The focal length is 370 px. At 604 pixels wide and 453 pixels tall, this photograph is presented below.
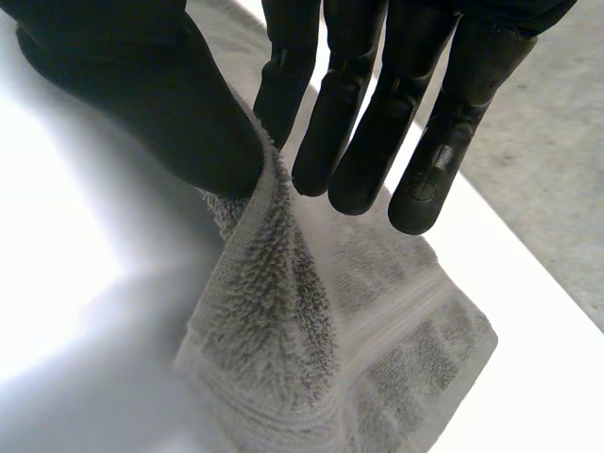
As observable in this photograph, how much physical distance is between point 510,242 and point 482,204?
0.081 meters

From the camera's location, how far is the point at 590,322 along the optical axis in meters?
0.611

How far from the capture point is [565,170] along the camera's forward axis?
1.981 ft

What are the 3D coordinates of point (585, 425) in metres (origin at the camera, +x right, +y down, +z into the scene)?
(0.354, 0.249, 0.455)

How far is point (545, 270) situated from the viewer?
639mm

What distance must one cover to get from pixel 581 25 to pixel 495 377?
1.740 feet

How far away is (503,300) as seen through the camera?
20.36 inches

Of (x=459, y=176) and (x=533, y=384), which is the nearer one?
(x=533, y=384)

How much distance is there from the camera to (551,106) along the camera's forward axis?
59.7cm

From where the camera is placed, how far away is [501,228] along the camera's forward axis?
0.650 meters

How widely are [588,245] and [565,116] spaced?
215mm

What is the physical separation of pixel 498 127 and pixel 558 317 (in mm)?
327

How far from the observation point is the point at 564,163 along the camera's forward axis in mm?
603

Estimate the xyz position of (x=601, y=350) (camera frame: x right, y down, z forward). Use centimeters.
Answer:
(47.1, 19.8, 57.3)

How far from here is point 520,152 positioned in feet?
2.092

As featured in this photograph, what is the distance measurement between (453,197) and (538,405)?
1.040ft

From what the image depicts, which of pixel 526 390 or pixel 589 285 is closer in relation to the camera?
pixel 526 390

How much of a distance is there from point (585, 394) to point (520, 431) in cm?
16.5

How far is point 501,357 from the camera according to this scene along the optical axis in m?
0.452

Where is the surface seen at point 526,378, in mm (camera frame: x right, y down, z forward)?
(278, 190, 450)
